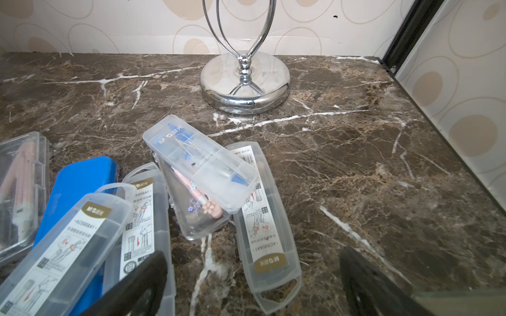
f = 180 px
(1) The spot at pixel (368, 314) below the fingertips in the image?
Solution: yes
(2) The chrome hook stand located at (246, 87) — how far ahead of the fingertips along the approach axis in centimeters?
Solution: 20.8
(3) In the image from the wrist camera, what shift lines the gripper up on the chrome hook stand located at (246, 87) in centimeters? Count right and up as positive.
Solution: (-1.0, 5.8)
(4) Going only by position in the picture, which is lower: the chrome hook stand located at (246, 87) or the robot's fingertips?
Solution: the robot's fingertips
